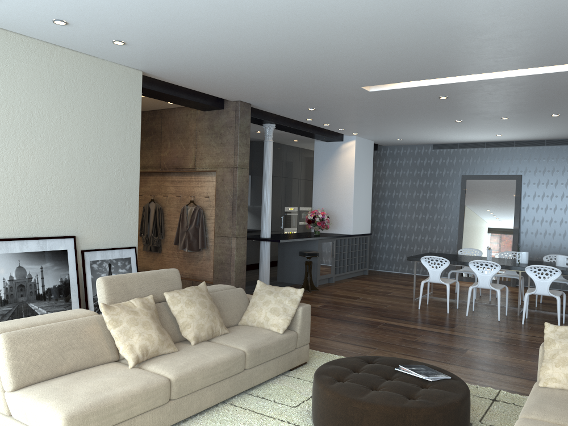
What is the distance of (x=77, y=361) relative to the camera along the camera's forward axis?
129 inches

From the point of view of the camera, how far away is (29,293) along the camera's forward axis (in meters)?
4.63

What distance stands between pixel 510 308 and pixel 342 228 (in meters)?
3.76

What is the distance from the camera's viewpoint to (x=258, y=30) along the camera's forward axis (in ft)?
14.1

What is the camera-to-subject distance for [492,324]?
22.4 feet

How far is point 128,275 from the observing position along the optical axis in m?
3.90

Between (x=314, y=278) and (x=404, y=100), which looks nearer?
(x=404, y=100)

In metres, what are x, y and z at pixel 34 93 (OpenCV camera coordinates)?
(-2.33, -1.12, 4.72)

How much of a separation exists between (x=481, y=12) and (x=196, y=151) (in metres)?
4.89

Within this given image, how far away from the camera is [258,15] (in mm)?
3950

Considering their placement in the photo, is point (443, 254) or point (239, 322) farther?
point (443, 254)

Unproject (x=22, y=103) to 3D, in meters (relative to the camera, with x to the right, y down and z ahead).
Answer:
(-2.40, -1.01, 4.62)

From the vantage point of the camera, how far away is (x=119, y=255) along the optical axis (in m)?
5.55

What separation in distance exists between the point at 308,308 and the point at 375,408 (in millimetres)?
1784

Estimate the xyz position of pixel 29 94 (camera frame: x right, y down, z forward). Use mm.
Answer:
(-2361, -1100, 4675)

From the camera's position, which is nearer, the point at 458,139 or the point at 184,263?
the point at 184,263

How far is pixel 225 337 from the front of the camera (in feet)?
13.9

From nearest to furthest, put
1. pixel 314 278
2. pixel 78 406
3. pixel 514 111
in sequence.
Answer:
pixel 78 406
pixel 514 111
pixel 314 278

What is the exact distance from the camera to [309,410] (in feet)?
12.1

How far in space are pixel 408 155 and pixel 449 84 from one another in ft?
19.3

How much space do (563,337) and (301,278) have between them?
6.39 m

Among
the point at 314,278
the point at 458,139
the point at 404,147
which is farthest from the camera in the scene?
the point at 404,147

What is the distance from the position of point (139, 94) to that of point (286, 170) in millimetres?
6937
